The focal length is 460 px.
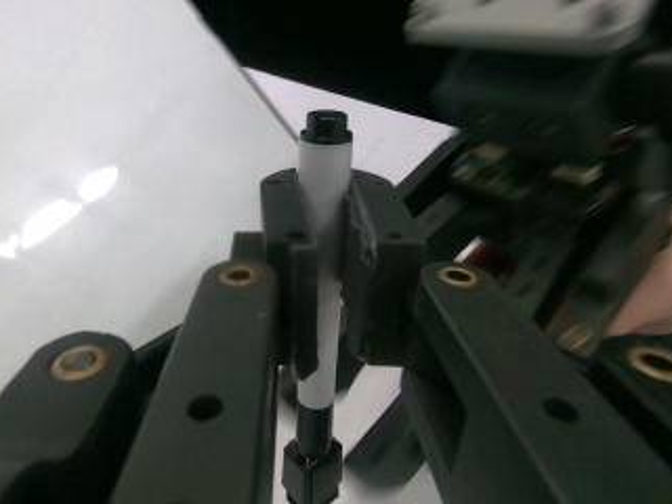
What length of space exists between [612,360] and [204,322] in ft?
0.19

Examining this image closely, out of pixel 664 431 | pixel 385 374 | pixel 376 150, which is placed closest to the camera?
pixel 664 431

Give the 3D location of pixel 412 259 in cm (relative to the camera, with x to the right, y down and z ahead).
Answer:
(1.4, 0.1, 8.8)

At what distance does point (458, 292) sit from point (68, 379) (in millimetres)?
61

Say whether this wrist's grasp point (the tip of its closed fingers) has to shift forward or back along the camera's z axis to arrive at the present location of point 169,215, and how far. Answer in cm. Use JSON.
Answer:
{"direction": "forward", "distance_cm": 20.0}

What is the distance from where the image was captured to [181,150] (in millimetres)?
304

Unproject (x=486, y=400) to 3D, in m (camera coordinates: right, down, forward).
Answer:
(0.019, 0.019, 0.060)

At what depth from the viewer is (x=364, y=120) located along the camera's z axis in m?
0.49

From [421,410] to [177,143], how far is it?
272 millimetres

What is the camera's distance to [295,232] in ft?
0.29

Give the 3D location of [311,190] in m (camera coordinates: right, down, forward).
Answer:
(-0.006, -0.014, 0.104)

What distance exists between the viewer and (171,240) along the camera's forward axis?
12.16 inches

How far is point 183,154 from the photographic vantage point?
30.5 centimetres

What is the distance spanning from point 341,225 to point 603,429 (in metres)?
0.07

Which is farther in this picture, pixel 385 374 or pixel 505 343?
pixel 385 374

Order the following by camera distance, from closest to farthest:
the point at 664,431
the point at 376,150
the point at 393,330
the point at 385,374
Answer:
1. the point at 664,431
2. the point at 393,330
3. the point at 385,374
4. the point at 376,150

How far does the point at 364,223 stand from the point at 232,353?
4.3 cm

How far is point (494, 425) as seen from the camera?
58 mm

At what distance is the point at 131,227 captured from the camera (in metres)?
0.30

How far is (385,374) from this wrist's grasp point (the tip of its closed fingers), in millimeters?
202

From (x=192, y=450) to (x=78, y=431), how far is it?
15mm

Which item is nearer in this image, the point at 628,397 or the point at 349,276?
the point at 628,397

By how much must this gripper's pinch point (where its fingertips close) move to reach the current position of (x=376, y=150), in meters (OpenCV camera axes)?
(0.045, -0.095, 0.347)

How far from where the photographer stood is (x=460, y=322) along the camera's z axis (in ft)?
0.23

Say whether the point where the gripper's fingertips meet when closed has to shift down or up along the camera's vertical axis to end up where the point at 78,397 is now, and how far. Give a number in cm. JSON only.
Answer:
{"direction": "down", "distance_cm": 2.3}

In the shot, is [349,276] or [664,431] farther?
[349,276]

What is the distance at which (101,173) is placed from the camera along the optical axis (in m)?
0.29
